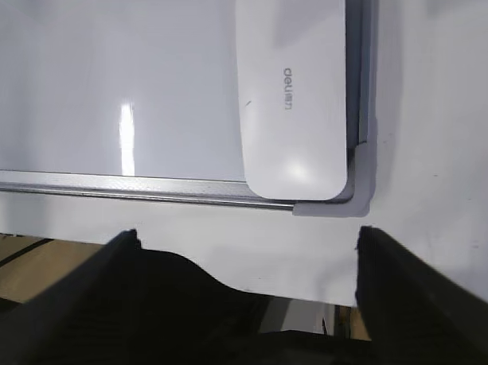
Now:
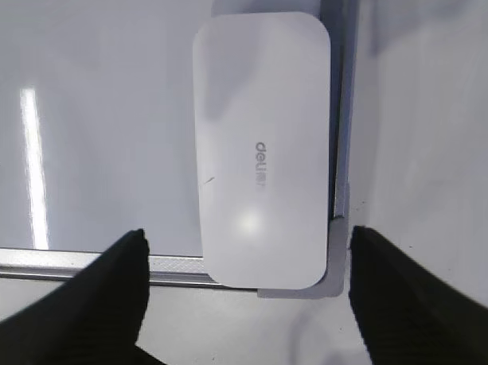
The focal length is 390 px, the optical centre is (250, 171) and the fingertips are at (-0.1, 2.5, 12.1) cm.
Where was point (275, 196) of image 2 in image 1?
[301, 116]
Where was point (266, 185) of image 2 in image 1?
[293, 105]
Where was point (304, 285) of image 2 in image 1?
[328, 196]
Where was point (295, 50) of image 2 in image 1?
out of view
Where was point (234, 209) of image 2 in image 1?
[267, 128]
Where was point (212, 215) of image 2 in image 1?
[250, 134]
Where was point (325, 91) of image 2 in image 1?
[340, 21]
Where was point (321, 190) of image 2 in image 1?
[339, 107]
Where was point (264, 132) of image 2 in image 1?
[290, 59]
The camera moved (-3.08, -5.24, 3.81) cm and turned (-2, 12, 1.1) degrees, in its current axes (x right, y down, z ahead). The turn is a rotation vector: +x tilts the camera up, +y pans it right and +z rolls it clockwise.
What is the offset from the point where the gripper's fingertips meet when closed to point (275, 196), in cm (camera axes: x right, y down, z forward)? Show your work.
In image 1: (301, 116)
Lens distortion: small
Without the rotation = (301, 116) rotated by (2, -12, -1.1) degrees = (218, 102)
Shift in y = 102 − 196 = -94 px
Pixels from centre = 102 − 171 = -69 px
Depth = (focal length × move down − pixels from centre × move ahead) ÷ shift = (390 × (-5.24) − (-69) × 3.81) ÷ (-94) = (-2043.6 − (-262.89)) ÷ (-94) = -1780.71 ÷ (-94) = 18.9 cm
Right of the camera = (x − centre x) × depth ÷ focal length = (275 − 250) × 18.9 ÷ 390 = 1.2 cm
Down from the camera = (y − centre y) × depth ÷ focal length = (196 − 171) × 18.9 ÷ 390 = 1.2 cm
Offset = (right, down, depth) − fingertips = (1.2, 1.2, 18.9) − (-0.1, 2.5, 12.1) = (1.3, -1.3, 6.8) cm
Between the fingers? no
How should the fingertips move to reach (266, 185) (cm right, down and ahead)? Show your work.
In image 1: (293, 105)
Lens distortion: small
Without the rotation = (293, 105) rotated by (2, -12, -1.1) degrees = (210, 91)
Shift in y = 91 − 185 = -94 px
Pixels from centre = 91 − 171 = -80 px
Depth = (focal length × move down − pixels from centre × move ahead) ÷ shift = (390 × (-5.24) − (-80) × 3.81) ÷ (-94) = (-2043.6 − (-304.8)) ÷ (-94) = -1738.8 ÷ (-94) = 18.5 cm
Right of the camera = (x − centre x) × depth ÷ focal length = (266 − 250) × 18.5 ÷ 390 = 0.8 cm
Down from the camera = (y − centre y) × depth ÷ focal length = (185 − 171) × 18.5 ÷ 390 = 0.7 cm
Offset = (right, down, depth) − fingertips = (0.8, 0.7, 18.5) − (-0.1, 2.5, 12.1) = (0.9, -1.8, 6.4) cm
Between the fingers? no
